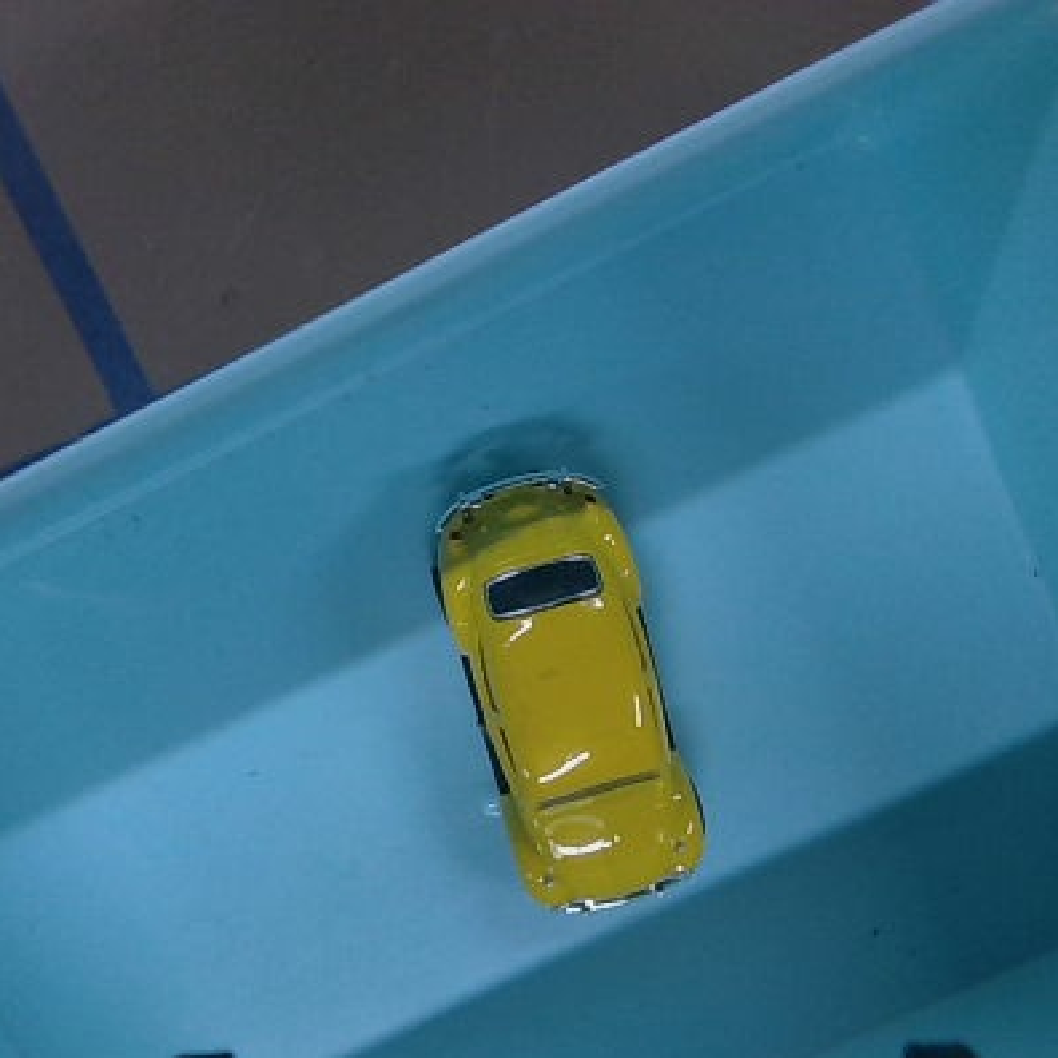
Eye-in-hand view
is the yellow beetle car thinner than 80 mm across
Answer: yes
The teal bin is how far from the camera? Give it in millimeters.
Answer: It's about 315 mm away.
How long is the yellow beetle car, measured along its longest visible side? Give it in millimeters.
Answer: Roughly 100 mm at its longest.
Need depth of the yellow beetle car from the camera. Give it in millimeters.
Answer: The depth is 275 mm.
